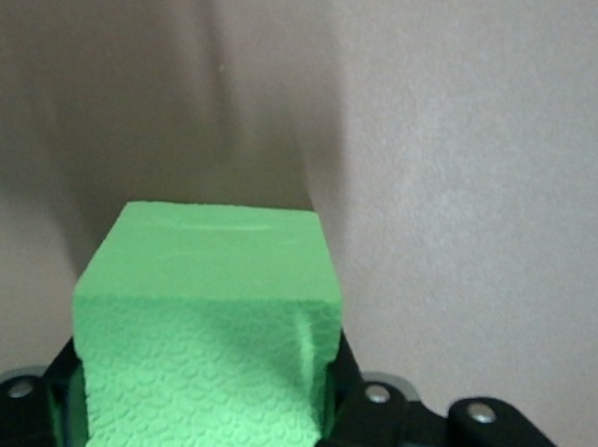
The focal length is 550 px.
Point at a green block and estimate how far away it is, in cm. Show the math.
Pixel: (208, 305)
Edge pixels: (75, 342), (337, 342)
Size in the image = 337 − 75 = 262 px
Physical size ≈ 5.8 cm
Depth = focal length × physical size ÷ size in the image = 550 × 5.8 ÷ 262 = 12.2 cm
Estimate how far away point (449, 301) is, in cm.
18.0
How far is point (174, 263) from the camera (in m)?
0.132
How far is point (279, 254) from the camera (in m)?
0.139
